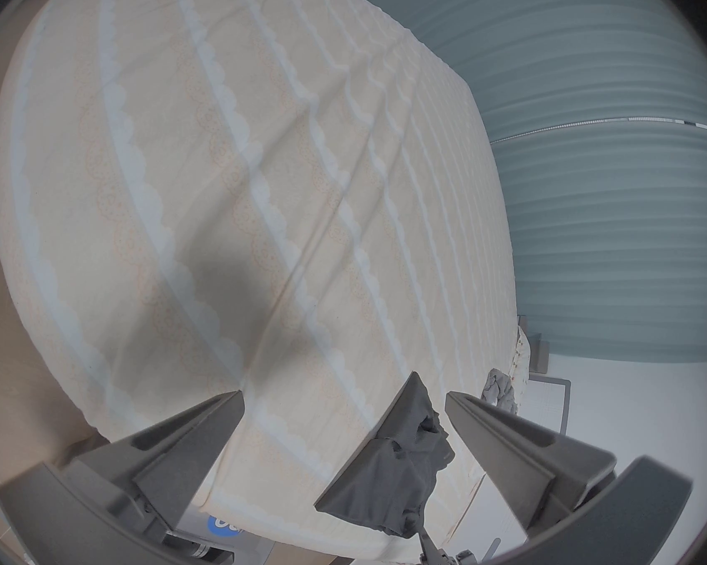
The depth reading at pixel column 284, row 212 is 6.0 in.
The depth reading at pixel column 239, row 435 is 4.8 in.
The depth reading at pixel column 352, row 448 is 7.9 in.
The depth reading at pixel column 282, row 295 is 6.0 in.
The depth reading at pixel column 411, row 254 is 10.9 in.
